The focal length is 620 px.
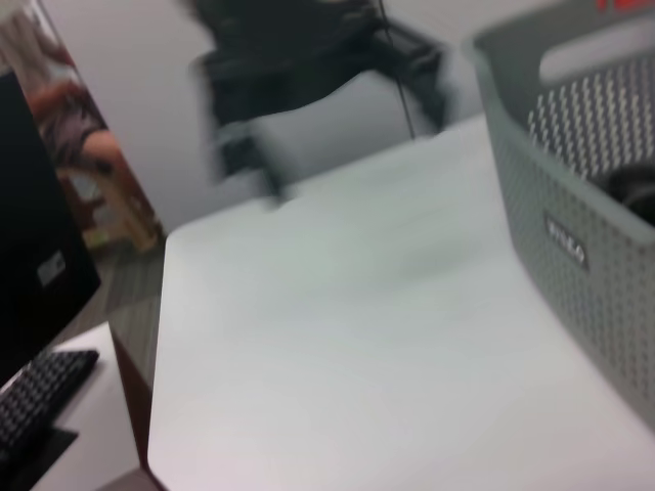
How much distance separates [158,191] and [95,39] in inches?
8.50

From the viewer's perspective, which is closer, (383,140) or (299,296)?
(299,296)

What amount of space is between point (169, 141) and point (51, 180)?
0.552 feet

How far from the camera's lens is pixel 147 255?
2.230m

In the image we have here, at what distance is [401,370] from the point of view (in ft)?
1.552

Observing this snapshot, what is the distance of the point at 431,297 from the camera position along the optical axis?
0.532m

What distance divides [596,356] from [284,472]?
222mm

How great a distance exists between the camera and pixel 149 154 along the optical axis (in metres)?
0.857

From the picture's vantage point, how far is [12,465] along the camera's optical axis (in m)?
0.796

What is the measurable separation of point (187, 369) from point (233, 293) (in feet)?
0.339

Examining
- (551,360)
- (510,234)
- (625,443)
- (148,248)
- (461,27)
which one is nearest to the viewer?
(625,443)

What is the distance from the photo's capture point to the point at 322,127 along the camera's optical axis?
0.861m

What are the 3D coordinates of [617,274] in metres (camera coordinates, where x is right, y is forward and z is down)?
(0.149, 0.327, 0.013)

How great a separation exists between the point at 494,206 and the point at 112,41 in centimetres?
50.9

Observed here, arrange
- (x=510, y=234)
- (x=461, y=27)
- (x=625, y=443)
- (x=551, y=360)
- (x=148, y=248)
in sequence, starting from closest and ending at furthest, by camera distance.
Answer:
(x=625, y=443) < (x=551, y=360) < (x=510, y=234) < (x=461, y=27) < (x=148, y=248)

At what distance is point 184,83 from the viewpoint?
81.0cm

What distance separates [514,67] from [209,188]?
0.511 metres

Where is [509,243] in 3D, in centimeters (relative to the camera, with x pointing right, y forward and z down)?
(15.7, 55.7, -0.5)

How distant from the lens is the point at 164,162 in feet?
2.836

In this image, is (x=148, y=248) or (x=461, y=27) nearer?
(x=461, y=27)

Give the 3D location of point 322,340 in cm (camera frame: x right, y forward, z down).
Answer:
(-0.9, 53.0, 7.8)

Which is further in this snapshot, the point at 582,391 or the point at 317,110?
the point at 317,110

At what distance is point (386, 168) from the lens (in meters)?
0.756
